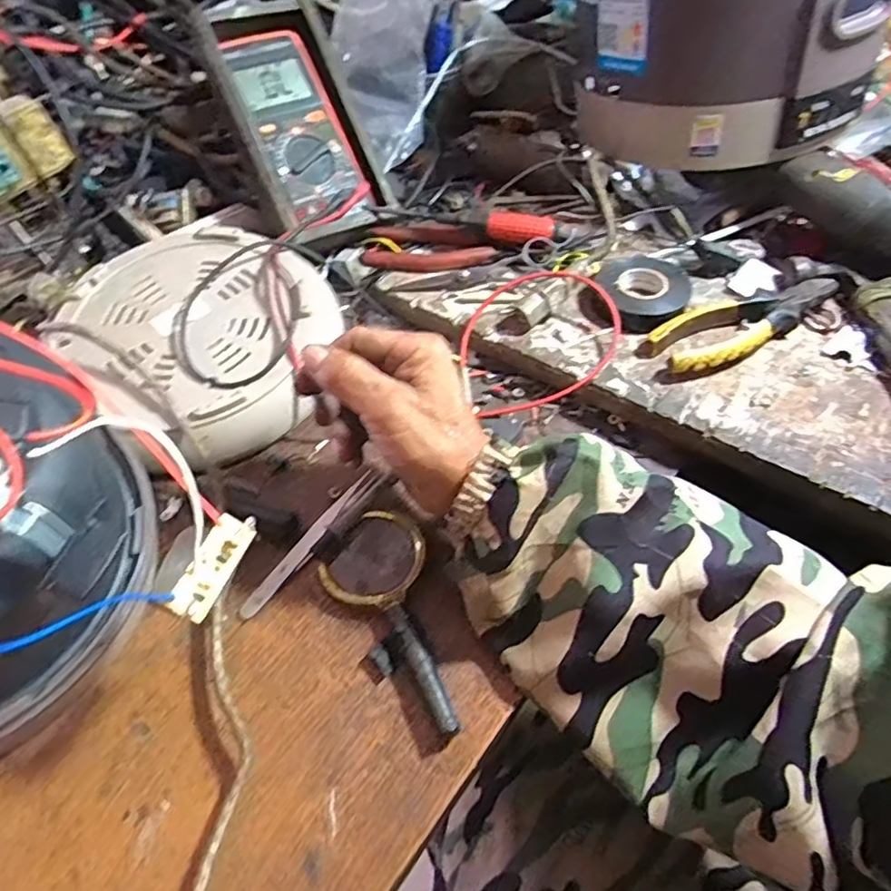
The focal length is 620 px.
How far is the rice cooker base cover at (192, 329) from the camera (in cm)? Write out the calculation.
Edge pixels: (109, 260), (308, 418)
Physical span across the line of sight ~ 19.4 cm
Apparent span = sqrt((308 - 109)**2 + (418 - 260)**2) = 254 px
Distance from the camera = focal length * physical span / apparent span = 620 * 19.4 / 254 = 47.4 cm
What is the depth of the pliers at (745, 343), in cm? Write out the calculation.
Edge pixels: (640, 354), (842, 278)
Physical span across the line of sight ~ 16.2 cm
Apparent span = sqrt((842 - 640)**2 + (354 - 278)**2) = 216 px
Distance from the camera = focal length * physical span / apparent span = 620 * 16.2 / 216 = 46.5 cm
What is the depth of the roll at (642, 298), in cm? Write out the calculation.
Edge pixels: (620, 318), (689, 276)
Physical span across the line of sight ~ 6.3 cm
Apparent span = sqrt((689 - 620)**2 + (318 - 276)**2) = 81 px
Distance from the camera = focal length * physical span / apparent span = 620 * 6.3 / 81 = 48.2 cm
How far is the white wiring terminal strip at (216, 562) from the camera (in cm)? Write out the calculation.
Edge pixels: (248, 518), (184, 617)
Physical span across the line of sight ~ 5.6 cm
Apparent span = sqrt((248 - 184)**2 + (617 - 518)**2) = 118 px
Distance from the camera = focal length * physical span / apparent span = 620 * 5.6 / 118 = 29.4 cm
